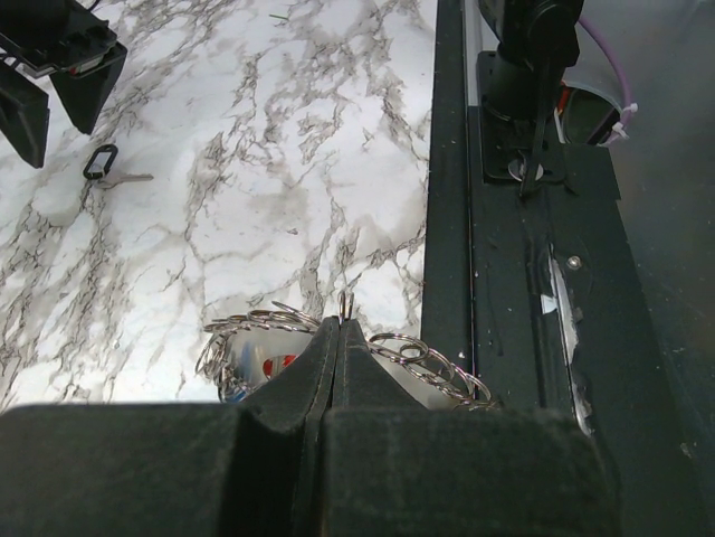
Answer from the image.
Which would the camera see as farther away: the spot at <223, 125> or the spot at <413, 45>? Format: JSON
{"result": "spot at <413, 45>"}
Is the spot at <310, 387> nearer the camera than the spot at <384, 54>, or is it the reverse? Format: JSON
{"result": "spot at <310, 387>"}
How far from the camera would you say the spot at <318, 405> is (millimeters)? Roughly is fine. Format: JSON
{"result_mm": 78}
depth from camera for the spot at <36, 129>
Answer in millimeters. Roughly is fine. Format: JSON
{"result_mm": 304}
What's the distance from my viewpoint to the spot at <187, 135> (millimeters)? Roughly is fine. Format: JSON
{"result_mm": 434}
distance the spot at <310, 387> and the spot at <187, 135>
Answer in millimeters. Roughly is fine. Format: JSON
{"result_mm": 415}
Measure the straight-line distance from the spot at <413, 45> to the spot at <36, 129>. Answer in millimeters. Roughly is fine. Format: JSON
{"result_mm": 394}
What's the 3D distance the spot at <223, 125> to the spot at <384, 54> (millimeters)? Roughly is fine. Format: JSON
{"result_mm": 205}
